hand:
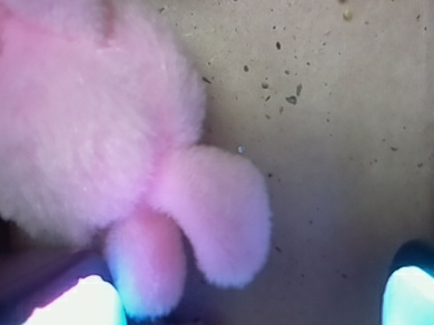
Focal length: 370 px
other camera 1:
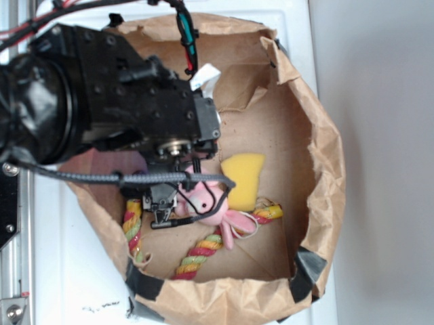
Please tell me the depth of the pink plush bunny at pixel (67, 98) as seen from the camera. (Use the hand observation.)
I'd estimate 57 mm.
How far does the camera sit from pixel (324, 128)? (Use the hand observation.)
The depth is 78 mm.
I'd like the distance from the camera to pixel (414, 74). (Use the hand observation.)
It's about 75 mm away.
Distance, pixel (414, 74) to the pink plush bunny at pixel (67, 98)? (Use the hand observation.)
About 69 mm.
